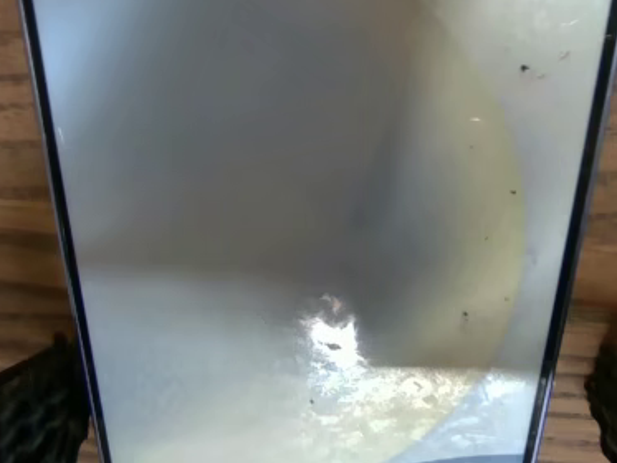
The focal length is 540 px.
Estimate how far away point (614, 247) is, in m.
0.09
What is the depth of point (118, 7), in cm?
6.8
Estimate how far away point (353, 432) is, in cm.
9.1
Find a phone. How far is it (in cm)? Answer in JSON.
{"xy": [325, 50], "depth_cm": 6.9}
